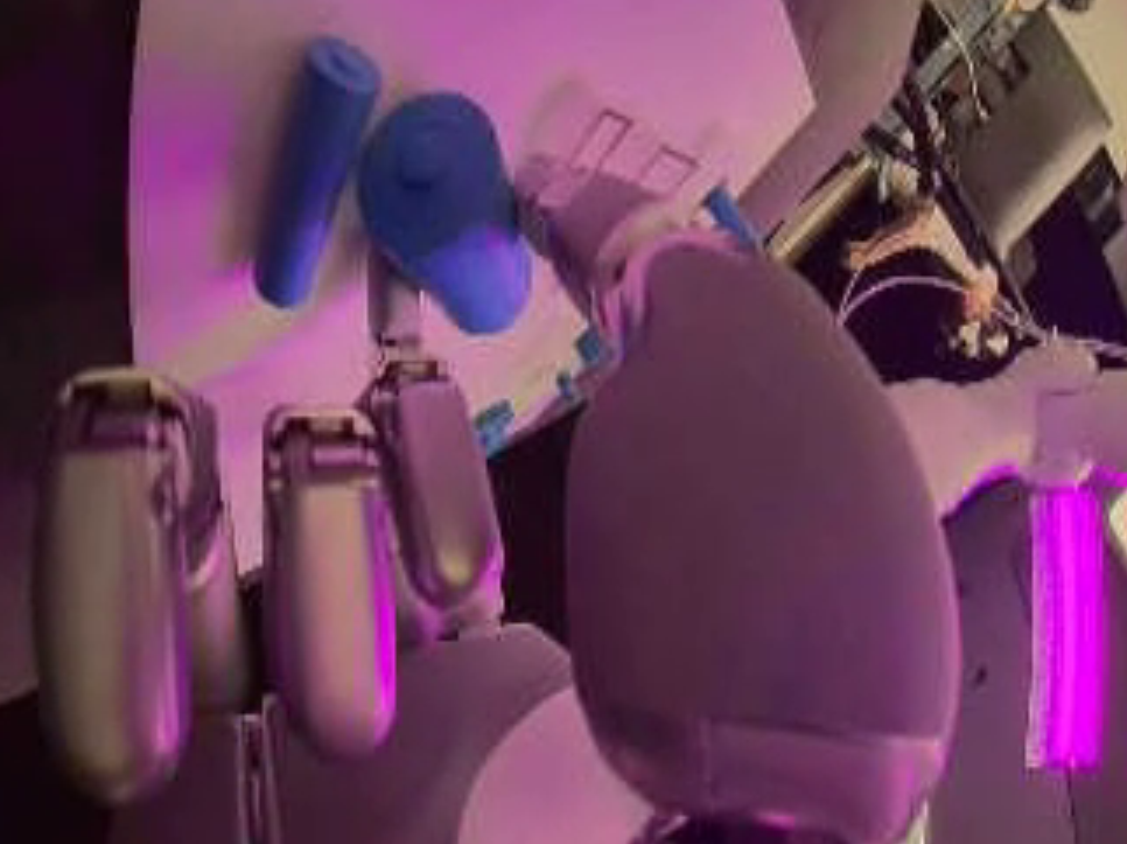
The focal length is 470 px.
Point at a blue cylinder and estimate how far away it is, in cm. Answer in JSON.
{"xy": [316, 166], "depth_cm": 7.9}
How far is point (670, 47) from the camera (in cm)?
13.9
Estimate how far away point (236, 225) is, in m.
0.095
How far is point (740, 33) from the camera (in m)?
0.155
